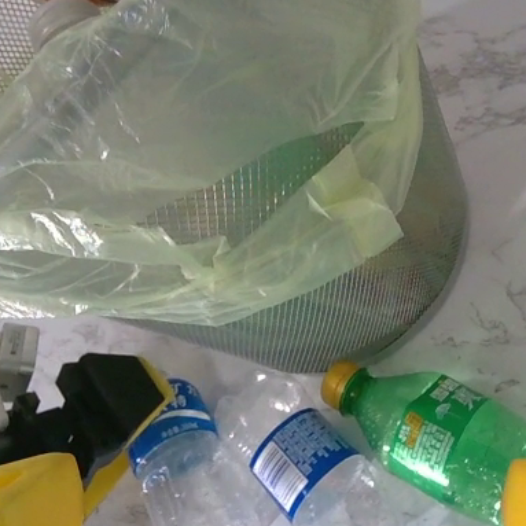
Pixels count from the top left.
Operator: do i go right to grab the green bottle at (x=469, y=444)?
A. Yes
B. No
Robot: A.
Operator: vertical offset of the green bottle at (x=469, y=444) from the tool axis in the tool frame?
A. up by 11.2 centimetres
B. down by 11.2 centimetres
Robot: B.
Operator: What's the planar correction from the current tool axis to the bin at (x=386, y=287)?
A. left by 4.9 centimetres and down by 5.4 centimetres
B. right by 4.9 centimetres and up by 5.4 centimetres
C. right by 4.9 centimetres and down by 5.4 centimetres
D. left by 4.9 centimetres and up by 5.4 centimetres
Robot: C.
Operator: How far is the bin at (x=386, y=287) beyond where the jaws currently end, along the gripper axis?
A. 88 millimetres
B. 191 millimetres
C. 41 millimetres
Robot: B.
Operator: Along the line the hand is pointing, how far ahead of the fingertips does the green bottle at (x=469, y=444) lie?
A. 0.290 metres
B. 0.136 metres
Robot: B.
